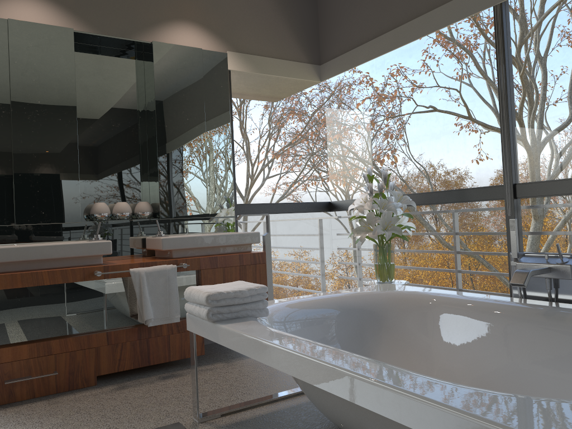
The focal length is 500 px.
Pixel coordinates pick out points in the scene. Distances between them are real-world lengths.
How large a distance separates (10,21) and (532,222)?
13.8 meters

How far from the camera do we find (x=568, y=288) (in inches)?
86.7

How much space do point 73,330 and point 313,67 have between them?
295cm

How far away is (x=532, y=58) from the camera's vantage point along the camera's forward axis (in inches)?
182

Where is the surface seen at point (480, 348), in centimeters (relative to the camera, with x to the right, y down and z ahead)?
(89, 64, 226)

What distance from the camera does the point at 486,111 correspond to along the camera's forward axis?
501 centimetres

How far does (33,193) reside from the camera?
10.6 ft

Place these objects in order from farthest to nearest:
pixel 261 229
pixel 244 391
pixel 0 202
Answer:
pixel 261 229
pixel 0 202
pixel 244 391

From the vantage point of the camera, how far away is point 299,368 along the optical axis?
1564 mm

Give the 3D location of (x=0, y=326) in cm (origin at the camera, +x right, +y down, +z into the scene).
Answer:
(-158, 65, 274)

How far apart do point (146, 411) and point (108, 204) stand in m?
1.72

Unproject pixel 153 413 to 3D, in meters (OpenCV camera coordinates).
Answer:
(-0.66, 1.01, 2.46)

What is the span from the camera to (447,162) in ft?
17.7

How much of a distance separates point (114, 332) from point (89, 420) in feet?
2.19

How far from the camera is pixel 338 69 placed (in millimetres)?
4315

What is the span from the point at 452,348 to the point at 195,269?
171 cm

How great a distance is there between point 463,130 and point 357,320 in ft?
10.6

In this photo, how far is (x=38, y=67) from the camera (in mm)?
3265

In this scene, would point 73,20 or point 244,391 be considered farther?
point 73,20

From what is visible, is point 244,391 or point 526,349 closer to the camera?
point 526,349

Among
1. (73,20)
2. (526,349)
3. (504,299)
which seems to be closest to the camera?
(526,349)

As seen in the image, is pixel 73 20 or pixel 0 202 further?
pixel 73 20

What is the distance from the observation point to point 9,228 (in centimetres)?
315
